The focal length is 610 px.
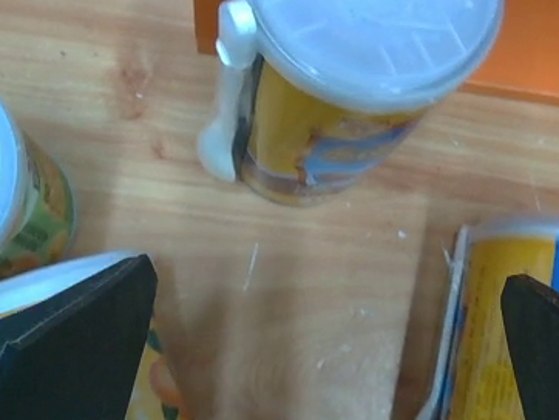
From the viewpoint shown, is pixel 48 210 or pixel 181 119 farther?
pixel 181 119

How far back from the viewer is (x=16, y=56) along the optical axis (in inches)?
10.73

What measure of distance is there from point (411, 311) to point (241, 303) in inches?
3.03

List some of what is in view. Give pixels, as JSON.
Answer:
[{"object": "can", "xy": [513, 403]}]

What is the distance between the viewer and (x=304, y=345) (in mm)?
264

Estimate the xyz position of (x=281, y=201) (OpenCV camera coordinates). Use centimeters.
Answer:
(0.1, -0.4, 26.5)

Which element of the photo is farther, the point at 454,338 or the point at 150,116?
the point at 150,116

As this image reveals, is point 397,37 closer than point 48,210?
Yes

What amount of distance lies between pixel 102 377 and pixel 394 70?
9.1cm

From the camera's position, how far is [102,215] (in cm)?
26.5

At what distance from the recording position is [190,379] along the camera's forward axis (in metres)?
0.257

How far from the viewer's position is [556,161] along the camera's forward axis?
293 mm

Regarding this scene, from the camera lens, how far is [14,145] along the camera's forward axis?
18.3cm

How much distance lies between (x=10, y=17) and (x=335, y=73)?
200 millimetres

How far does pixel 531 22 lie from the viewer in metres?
0.293

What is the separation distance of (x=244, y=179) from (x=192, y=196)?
25 mm

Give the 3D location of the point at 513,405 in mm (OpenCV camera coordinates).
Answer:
(85, 71, 212)

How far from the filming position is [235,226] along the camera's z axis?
0.270 metres
